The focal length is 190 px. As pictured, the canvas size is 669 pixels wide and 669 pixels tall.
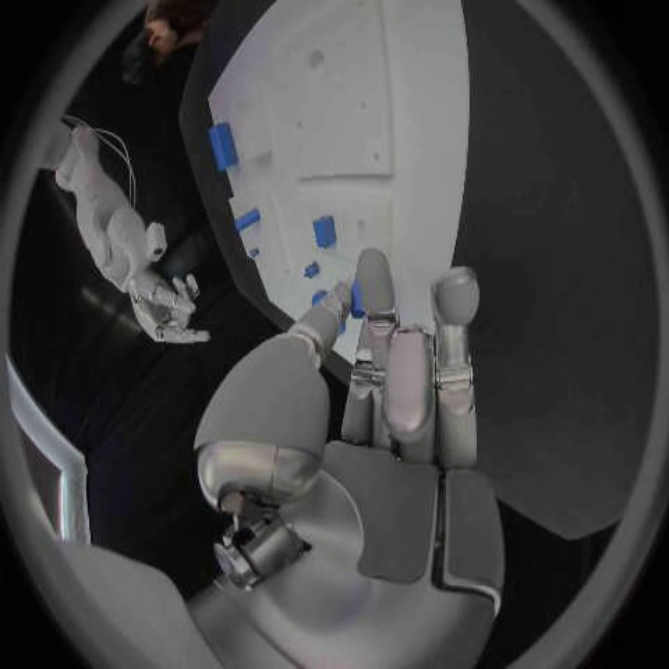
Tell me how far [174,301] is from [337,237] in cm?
31.9

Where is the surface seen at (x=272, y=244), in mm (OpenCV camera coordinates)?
(-97, -111, 266)

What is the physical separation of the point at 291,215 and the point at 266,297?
10.63 inches

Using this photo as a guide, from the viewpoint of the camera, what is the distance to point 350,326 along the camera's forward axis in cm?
25.0

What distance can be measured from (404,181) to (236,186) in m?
0.297

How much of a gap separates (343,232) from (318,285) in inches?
3.73

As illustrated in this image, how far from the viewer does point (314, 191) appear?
168 mm

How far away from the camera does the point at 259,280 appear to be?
424 mm

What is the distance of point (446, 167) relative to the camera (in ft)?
0.289

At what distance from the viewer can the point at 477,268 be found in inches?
4.41

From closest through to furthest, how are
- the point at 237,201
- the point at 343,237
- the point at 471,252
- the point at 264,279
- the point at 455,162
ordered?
the point at 455,162 < the point at 471,252 < the point at 343,237 < the point at 237,201 < the point at 264,279

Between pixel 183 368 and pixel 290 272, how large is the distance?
107.8cm

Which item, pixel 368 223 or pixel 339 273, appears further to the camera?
pixel 339 273

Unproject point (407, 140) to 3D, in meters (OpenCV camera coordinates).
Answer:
(0.047, -0.104, 0.094)

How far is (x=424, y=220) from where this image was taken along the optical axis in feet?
0.387

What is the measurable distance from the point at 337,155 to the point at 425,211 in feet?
0.253

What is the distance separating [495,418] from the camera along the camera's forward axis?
15.0 cm

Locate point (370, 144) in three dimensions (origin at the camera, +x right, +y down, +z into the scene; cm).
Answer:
(2.4, -10.7, 10.4)

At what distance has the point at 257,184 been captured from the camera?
223 millimetres

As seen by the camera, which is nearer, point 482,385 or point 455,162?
point 455,162

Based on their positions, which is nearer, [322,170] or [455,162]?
[455,162]

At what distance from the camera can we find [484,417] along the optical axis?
16.1 cm

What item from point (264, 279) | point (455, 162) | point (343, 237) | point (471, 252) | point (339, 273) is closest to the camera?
point (455, 162)
